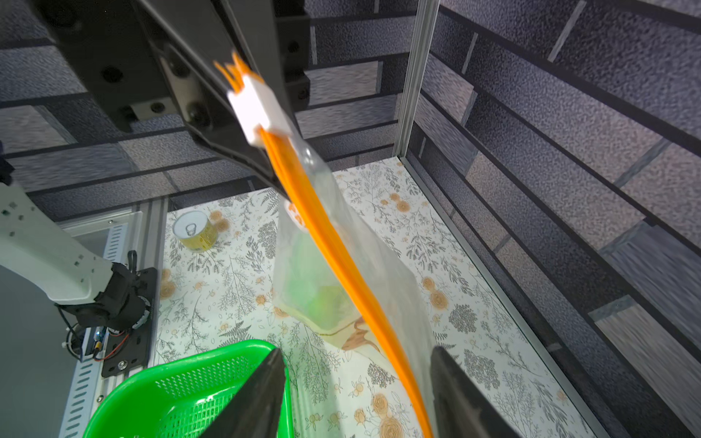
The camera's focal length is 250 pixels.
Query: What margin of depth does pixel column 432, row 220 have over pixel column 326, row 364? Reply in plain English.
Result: Something like 22.3 centimetres.
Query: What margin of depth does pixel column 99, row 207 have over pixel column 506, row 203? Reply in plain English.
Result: Something like 9.3 centimetres.
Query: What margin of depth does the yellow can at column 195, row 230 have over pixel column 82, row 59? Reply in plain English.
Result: Something like 47.6 centimetres.
